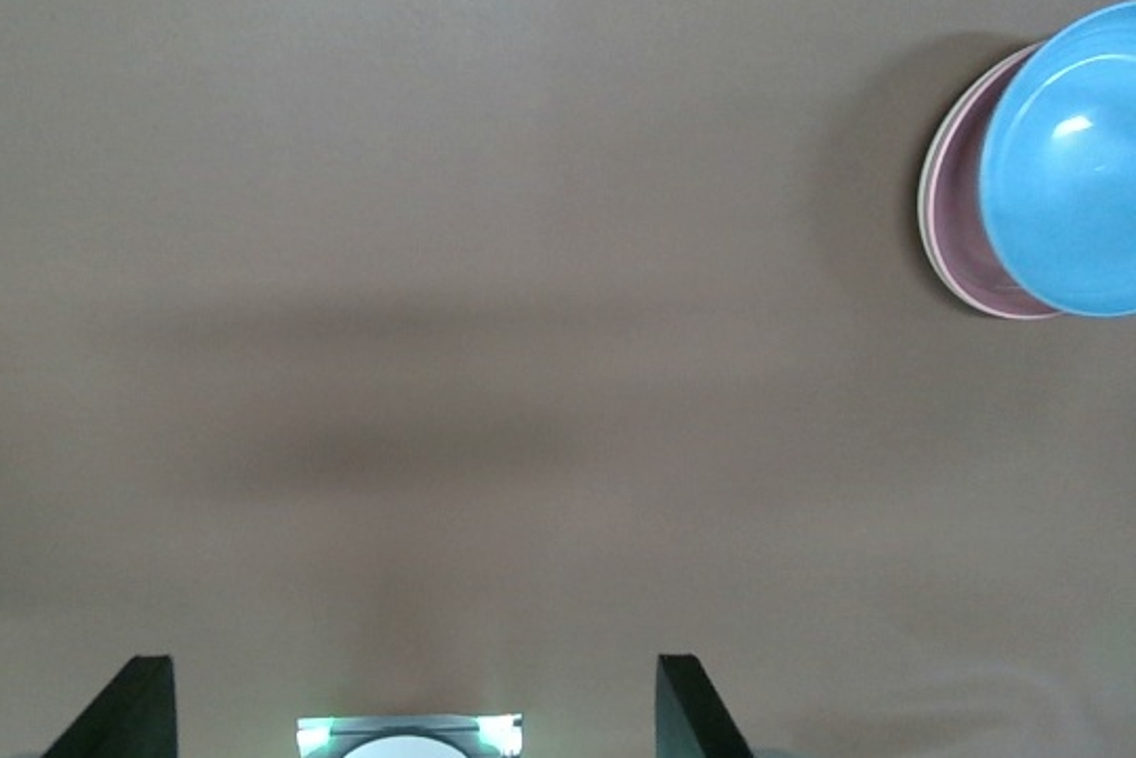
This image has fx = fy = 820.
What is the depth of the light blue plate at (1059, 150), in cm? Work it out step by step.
True span ≈ 18.6 cm
Edges: (1057, 34), (1057, 306)
Span in the image = 306 − 34 = 272 px
Depth = focal length × true span ÷ span in the image = 820 × 18.6 ÷ 272 = 56.1 cm
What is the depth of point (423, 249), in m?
0.581
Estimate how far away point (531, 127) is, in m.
0.559
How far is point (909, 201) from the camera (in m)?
0.592
